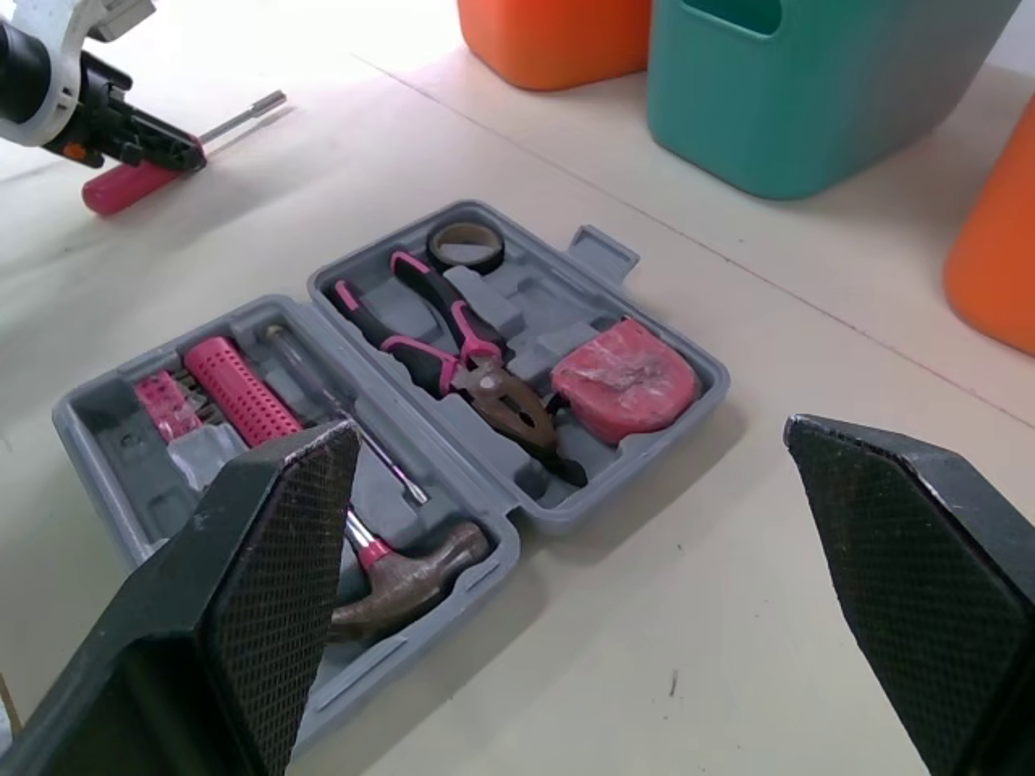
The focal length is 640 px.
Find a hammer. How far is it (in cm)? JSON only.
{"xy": [408, 586], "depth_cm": 22.7}
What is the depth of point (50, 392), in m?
0.320
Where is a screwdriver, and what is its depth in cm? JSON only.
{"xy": [120, 186], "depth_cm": 41.7}
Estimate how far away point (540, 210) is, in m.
0.411
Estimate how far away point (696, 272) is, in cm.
36.7
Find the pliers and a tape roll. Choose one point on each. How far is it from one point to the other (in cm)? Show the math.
Pliers: at (476, 372), depth ~ 29.8 cm
Tape roll: at (473, 246), depth ~ 37.1 cm
Difference across the image ~ 7.6 cm
Depth difference = 37.1 - 29.8 = 7.3 cm
Total distance = sqrt(difference across the image**2 + depth difference**2) = sqrt(7.6**2 + 7.3**2) = 10.5 cm
